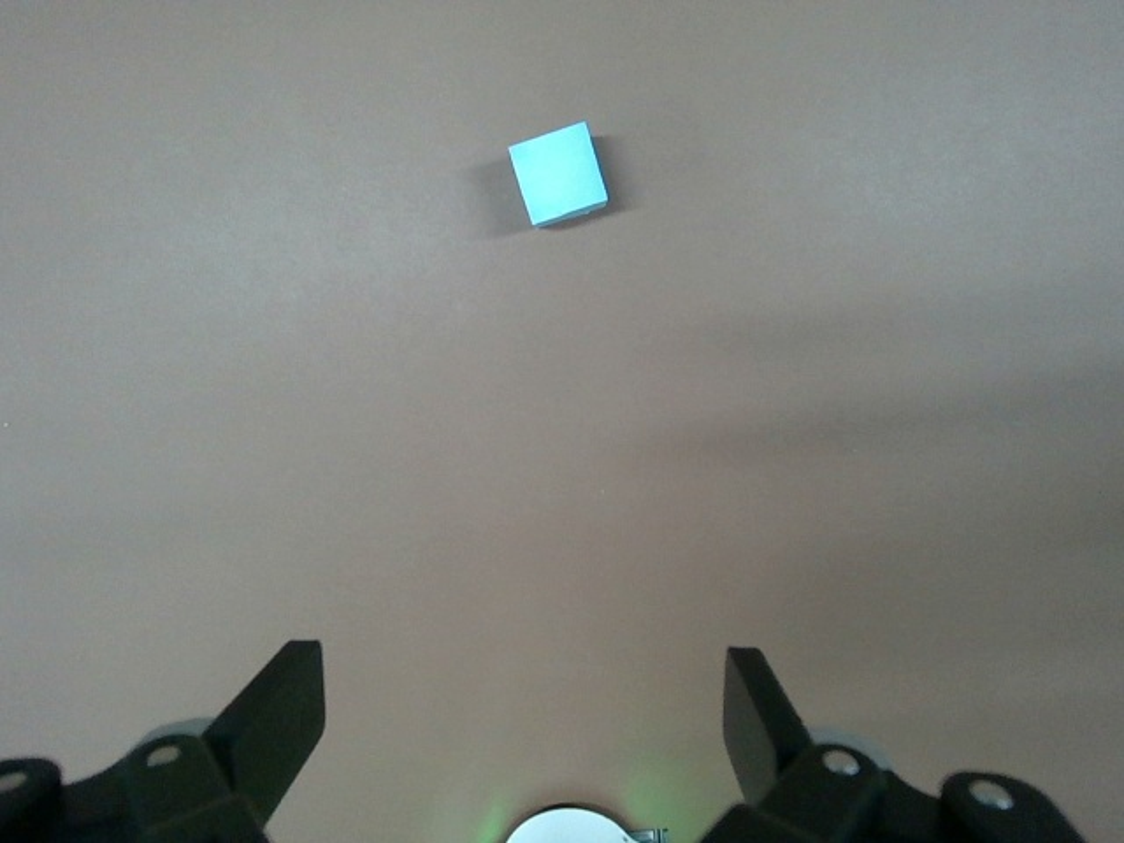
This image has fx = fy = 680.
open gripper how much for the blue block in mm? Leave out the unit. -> 61
